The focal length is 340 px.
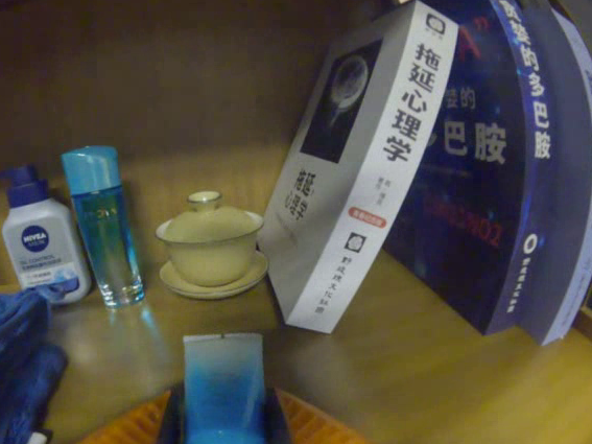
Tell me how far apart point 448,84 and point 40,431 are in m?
0.33

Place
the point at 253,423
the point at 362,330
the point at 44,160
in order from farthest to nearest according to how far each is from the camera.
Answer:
the point at 44,160, the point at 362,330, the point at 253,423

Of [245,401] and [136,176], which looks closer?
[245,401]

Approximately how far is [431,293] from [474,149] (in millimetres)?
130

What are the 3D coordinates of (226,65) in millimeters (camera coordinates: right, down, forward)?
(-56, -171, 286)

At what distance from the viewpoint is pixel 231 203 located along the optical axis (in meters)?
0.33

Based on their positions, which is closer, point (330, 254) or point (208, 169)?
point (330, 254)

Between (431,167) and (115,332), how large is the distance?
0.872 ft

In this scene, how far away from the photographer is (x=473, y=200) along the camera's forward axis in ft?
0.66

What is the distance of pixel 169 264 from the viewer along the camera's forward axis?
26.5cm

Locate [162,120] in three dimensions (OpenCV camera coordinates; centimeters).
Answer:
(-11.5, -10.9, 28.1)

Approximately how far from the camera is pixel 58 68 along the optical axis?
0.23m

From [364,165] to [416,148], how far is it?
3.3 centimetres

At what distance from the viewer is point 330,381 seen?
0.537ft

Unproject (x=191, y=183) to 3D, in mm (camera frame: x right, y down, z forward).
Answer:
(-95, -43, 307)

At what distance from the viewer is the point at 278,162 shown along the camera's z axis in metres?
0.33

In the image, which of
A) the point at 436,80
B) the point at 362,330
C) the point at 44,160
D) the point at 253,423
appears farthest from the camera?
the point at 44,160

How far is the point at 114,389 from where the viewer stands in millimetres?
146

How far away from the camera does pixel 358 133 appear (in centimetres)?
19.2

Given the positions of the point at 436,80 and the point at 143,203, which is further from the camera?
the point at 143,203

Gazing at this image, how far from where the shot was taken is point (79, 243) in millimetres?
245

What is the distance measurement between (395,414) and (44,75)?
0.40 meters

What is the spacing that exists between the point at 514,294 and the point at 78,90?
0.39 m
